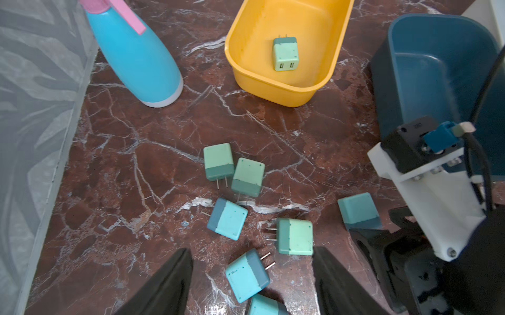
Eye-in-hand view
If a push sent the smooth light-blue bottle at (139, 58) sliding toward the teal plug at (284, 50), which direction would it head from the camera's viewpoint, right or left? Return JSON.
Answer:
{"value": "right"}
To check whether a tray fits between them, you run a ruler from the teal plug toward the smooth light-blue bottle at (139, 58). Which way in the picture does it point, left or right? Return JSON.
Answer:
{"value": "left"}
